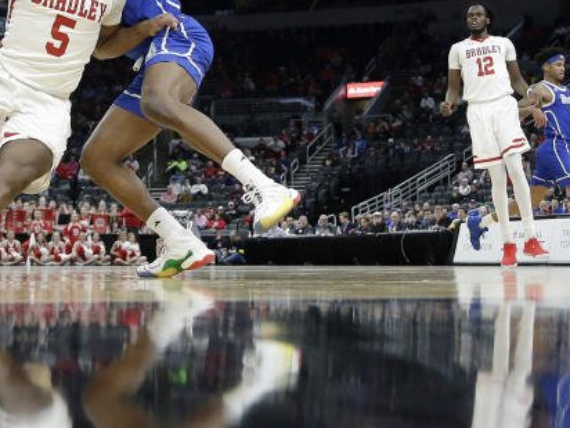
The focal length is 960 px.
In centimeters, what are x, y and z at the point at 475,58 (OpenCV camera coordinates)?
(136, -111, 687)

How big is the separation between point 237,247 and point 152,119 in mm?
10932

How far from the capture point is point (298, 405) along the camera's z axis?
2.02ft

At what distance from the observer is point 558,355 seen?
90 centimetres

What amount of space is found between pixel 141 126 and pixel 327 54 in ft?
82.9

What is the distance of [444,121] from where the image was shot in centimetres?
2261

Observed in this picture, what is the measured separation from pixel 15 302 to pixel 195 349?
98 centimetres

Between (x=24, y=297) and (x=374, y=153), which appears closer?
(x=24, y=297)

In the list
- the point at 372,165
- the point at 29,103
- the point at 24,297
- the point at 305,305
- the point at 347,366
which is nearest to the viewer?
the point at 347,366

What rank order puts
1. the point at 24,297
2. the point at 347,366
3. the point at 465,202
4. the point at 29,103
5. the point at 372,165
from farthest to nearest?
the point at 372,165, the point at 465,202, the point at 29,103, the point at 24,297, the point at 347,366

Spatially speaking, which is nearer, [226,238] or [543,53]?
[226,238]

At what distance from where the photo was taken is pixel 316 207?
67.4 ft

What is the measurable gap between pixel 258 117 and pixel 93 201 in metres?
8.20

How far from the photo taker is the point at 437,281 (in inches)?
120

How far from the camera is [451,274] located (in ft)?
13.8

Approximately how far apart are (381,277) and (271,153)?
70.3ft

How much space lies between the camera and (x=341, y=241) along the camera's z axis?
41.5ft

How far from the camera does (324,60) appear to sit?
28.8m

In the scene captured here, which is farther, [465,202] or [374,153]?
[374,153]

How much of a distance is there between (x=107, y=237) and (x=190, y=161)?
27.7 ft

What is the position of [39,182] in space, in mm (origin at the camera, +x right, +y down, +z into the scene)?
(-851, -108, 3442)

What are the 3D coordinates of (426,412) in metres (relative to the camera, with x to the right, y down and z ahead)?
(0.09, 0.12, 0.58)

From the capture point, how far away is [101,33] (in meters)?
3.93
